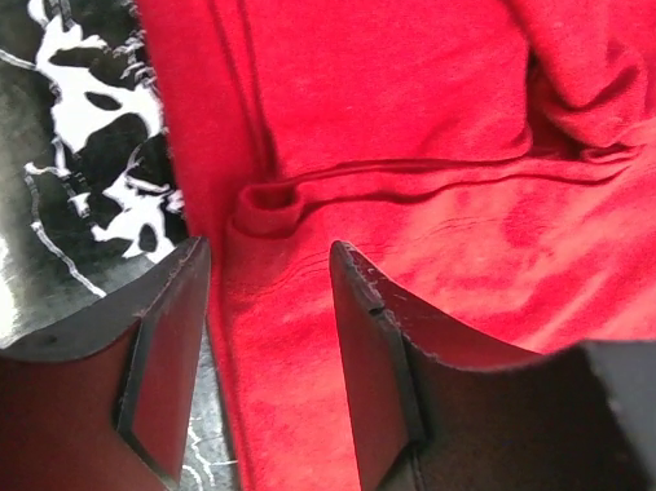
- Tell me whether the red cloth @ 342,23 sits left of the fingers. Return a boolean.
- false
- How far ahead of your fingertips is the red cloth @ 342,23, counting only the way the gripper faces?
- roughly 1.8 in
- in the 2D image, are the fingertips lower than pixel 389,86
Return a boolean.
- true
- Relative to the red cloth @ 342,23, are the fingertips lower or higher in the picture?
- lower
